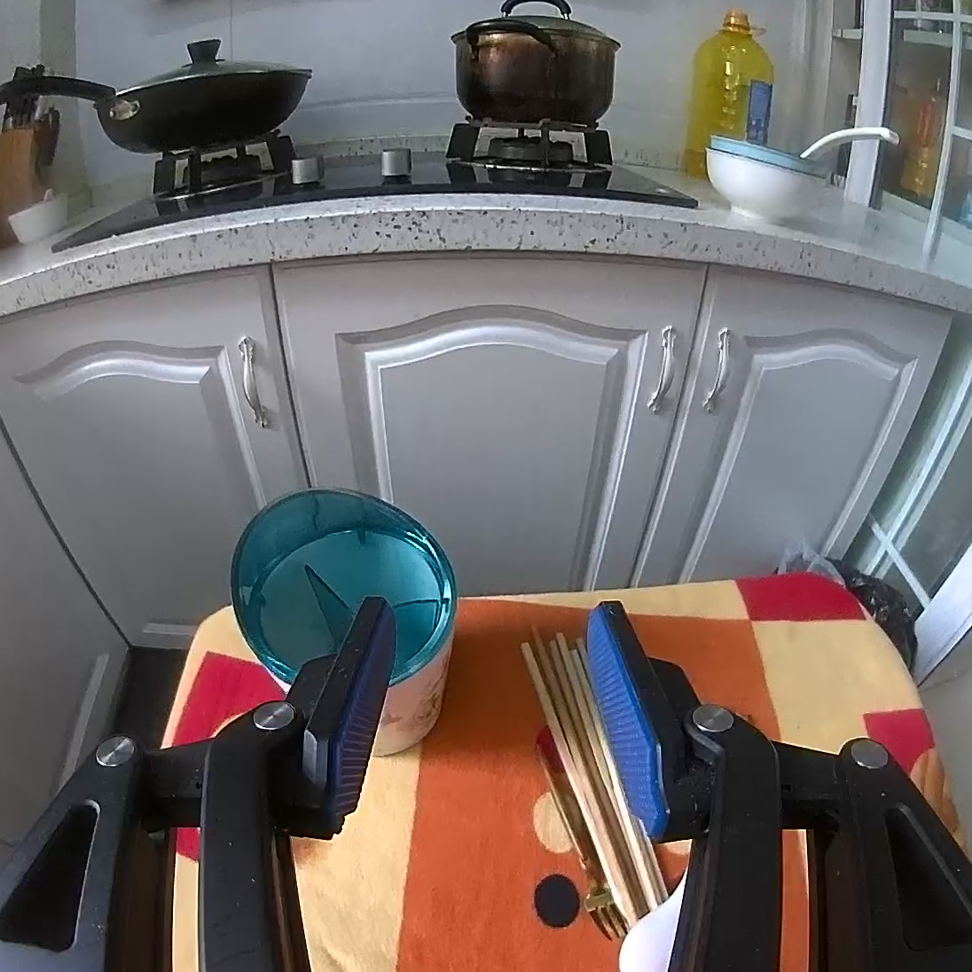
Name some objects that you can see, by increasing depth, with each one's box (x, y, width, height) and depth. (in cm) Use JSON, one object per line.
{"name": "gold fork", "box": [537, 739, 91, 202], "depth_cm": 24.6}
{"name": "wooden chopstick", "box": [574, 639, 95, 267], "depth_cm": 25.7}
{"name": "wooden chopstick", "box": [521, 637, 118, 287], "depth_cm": 35.4}
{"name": "white bowl", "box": [706, 140, 121, 83], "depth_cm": 46.4}
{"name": "black gas stove", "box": [54, 122, 644, 128], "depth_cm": 62.2}
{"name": "yellow oil bottle", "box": [683, 10, 90, 167], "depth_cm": 68.4}

